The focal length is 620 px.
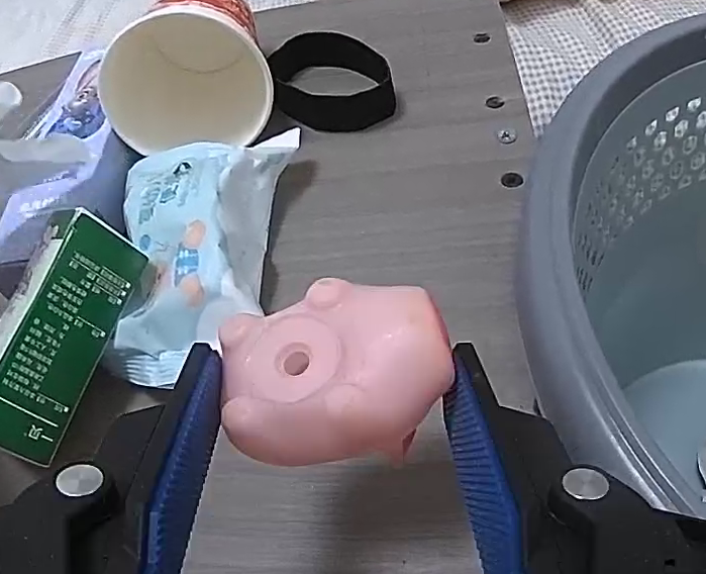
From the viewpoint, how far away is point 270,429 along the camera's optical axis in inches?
4.31

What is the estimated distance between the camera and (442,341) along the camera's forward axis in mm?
110

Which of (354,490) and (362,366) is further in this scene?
(354,490)

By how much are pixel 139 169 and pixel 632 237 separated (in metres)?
0.226

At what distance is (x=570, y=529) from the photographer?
2.94 inches

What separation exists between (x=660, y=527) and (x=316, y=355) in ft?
0.214

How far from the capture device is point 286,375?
11.2cm

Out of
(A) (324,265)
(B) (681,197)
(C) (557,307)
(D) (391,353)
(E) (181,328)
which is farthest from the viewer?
(B) (681,197)

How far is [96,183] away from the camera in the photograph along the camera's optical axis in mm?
228

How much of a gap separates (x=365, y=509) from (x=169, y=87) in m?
0.180

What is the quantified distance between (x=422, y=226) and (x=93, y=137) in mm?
142

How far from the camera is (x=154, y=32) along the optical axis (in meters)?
0.219

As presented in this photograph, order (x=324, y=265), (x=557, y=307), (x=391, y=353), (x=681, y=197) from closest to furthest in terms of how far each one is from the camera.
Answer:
(x=391, y=353), (x=557, y=307), (x=324, y=265), (x=681, y=197)

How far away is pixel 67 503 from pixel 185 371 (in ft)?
0.129

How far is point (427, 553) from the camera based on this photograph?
155 millimetres

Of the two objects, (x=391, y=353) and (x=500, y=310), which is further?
(x=500, y=310)

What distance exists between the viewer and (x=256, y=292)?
198 millimetres

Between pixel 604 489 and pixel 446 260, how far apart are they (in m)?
0.137

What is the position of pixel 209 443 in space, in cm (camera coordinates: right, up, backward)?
(-2.5, -2.8, -10.5)

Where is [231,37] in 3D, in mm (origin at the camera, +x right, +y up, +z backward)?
(-47, 96, -223)

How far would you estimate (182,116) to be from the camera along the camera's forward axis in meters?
0.250

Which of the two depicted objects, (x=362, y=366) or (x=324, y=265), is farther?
(x=324, y=265)

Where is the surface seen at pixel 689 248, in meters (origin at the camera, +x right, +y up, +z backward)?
(0.184, 0.017, -0.304)
